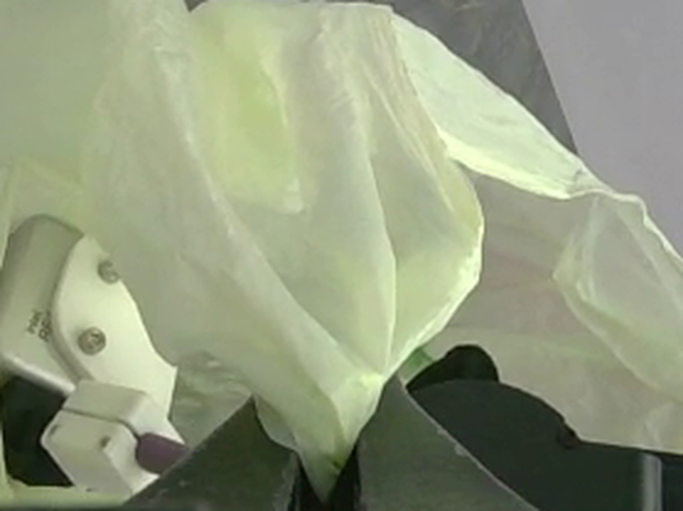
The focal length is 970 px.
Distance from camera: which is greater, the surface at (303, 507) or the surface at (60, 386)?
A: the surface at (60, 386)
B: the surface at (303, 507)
A
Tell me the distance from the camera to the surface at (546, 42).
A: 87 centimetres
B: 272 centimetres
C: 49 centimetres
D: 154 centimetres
A
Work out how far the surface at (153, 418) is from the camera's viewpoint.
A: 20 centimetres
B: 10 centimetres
A
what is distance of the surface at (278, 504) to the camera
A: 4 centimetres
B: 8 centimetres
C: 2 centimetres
B
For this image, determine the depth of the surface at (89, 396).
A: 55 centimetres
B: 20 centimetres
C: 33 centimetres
B
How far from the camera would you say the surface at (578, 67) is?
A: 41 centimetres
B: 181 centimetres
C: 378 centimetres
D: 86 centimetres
D
